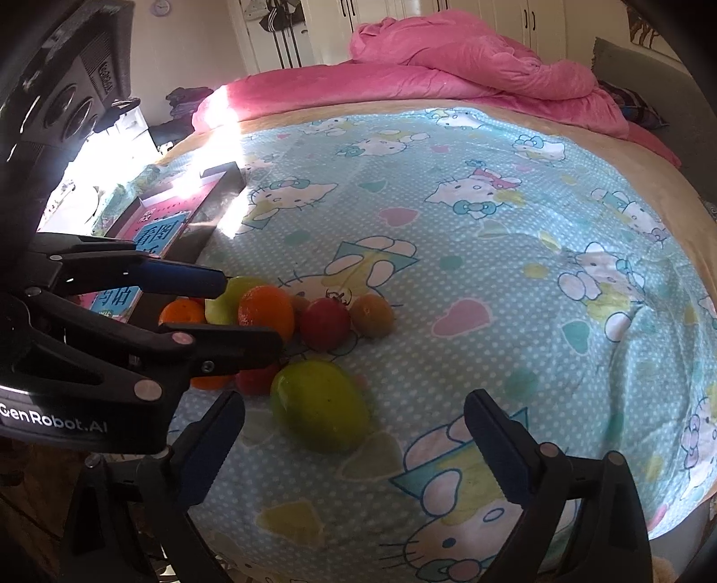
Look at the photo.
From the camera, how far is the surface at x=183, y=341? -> Depth: 72 millimeters.
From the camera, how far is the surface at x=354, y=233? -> Depth: 225 millimeters.
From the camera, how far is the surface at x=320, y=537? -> Depth: 102 millimeters.
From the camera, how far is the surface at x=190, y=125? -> Depth: 1216 millimeters.
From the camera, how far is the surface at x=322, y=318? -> Depth: 159 millimeters.
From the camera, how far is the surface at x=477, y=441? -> Depth: 92 millimeters.
